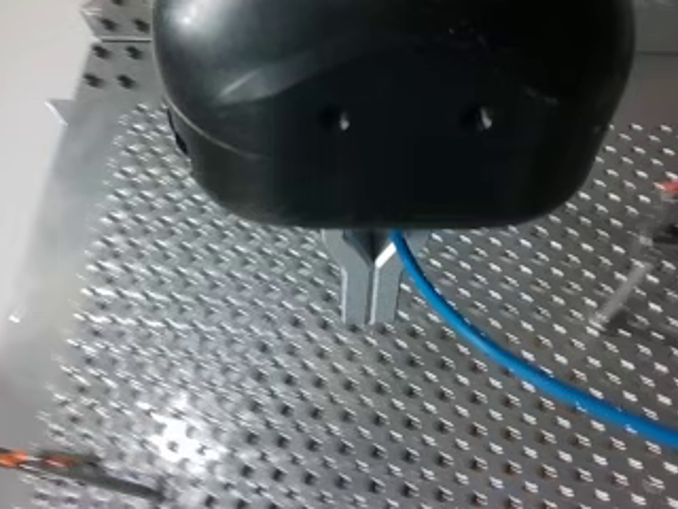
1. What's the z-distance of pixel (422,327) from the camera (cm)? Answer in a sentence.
In this image, the depth of pixel (422,327) is roughly 43.0 cm.
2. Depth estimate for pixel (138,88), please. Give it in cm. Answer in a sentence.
The distance from the camera to pixel (138,88) is 53.8 cm.
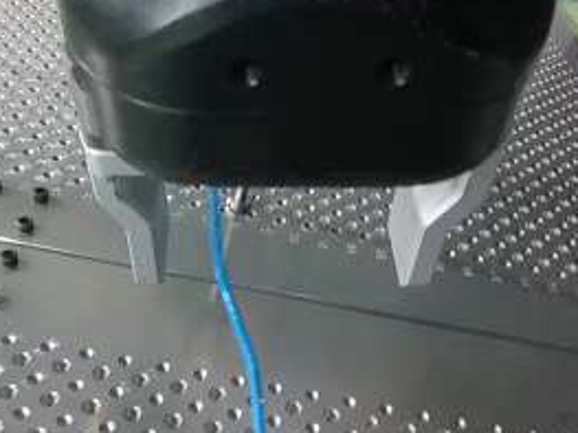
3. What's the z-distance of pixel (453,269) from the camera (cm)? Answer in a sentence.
In this image, the depth of pixel (453,269) is roughly 46.4 cm.
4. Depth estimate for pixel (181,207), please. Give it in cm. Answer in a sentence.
The distance from the camera to pixel (181,207) is 44.5 cm.
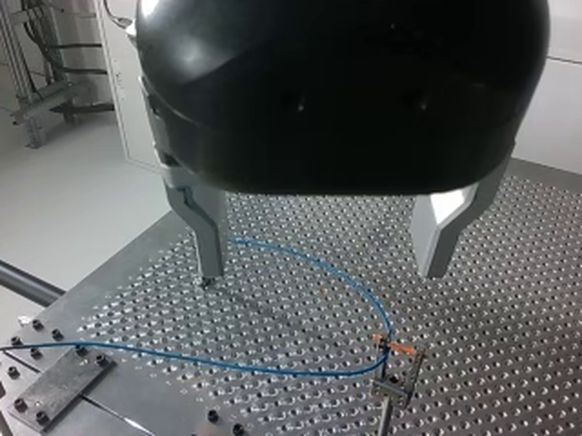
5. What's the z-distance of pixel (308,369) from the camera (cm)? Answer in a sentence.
In this image, the depth of pixel (308,369) is roughly 59.1 cm.
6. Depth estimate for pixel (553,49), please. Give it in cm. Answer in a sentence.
The distance from the camera to pixel (553,49) is 121.3 cm.
